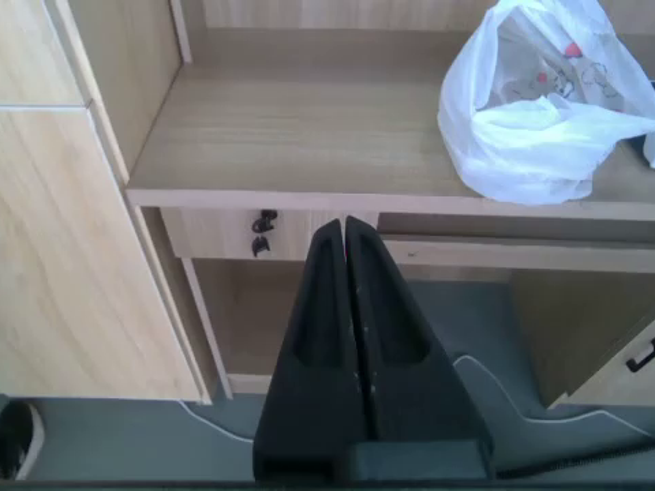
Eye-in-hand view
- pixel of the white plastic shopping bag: <539, 101>
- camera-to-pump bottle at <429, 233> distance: Not in view.
